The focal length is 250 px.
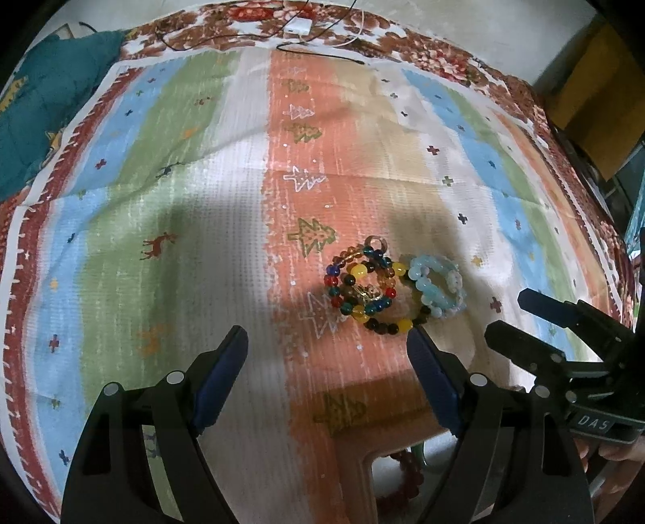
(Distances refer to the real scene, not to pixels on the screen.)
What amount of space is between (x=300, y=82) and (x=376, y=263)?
1.051 ft

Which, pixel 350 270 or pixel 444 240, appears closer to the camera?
pixel 350 270

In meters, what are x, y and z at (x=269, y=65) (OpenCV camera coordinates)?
(-0.102, -0.357, 0.326)

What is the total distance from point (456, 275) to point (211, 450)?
0.261 metres

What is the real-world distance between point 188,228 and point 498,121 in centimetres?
79.7

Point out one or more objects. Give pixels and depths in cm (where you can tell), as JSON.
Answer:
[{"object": "teal blanket", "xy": [44, 100]}, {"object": "open tin", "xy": [363, 455], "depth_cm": 10.3}, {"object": "pale blue bracelet", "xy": [437, 284]}, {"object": "multicolored bead bracelets", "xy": [365, 288]}, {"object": "striped cloth", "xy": [201, 225], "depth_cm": 19.6}, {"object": "dark red bead bracelet", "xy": [408, 475]}]

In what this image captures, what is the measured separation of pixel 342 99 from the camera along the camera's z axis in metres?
0.325

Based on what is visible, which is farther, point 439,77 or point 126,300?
point 439,77

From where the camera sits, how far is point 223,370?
0.285ft

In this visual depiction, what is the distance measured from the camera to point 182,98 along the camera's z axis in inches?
10.27

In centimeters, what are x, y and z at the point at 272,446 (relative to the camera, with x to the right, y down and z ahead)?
(-3.9, 12.9, 14.0)

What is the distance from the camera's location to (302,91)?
0.308 meters

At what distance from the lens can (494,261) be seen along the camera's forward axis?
257mm

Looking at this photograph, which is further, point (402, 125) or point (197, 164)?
point (402, 125)

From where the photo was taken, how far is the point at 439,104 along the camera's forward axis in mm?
407

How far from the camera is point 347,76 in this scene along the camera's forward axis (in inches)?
14.28

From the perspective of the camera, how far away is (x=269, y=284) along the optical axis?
191 millimetres

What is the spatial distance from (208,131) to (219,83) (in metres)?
0.140
